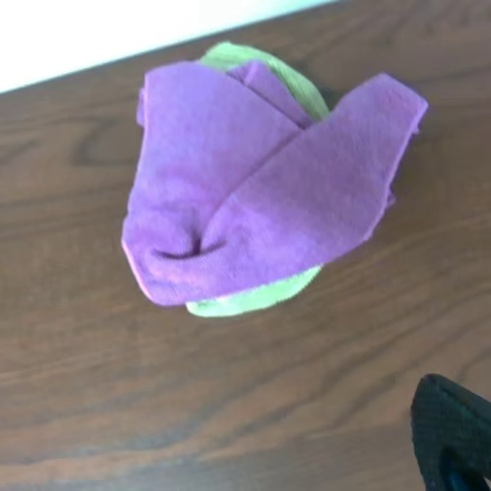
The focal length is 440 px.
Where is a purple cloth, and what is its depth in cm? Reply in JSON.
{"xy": [261, 192], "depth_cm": 28.6}
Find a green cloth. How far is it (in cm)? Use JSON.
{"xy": [228, 55], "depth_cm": 37.8}
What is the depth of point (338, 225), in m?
0.282
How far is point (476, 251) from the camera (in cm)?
31.2
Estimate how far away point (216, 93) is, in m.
0.296
